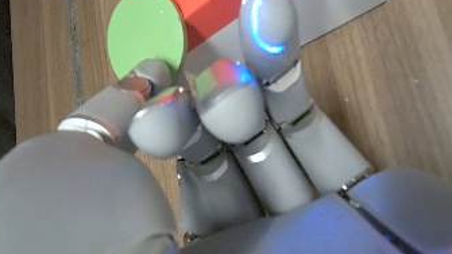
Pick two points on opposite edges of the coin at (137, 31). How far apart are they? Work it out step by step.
Real span ≈ 3.6 cm
Opposite edges: (106, 36), (184, 26)
Span in pixels = √((184 - 106)² + (36 - 26)²) = 79 px
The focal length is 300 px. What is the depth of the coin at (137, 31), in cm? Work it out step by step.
Distance from the camera = focal length × real span / span in pixels = 300 × 3.6 / 79 = 13.7 cm
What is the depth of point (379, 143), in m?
0.154
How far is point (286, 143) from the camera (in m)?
0.098
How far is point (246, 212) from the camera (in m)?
0.100
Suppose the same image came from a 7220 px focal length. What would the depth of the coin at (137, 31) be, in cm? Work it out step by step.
Distance from the camera = focal length × real span / span in pixels = 7220 × 3.6 / 79 = 329.0 cm
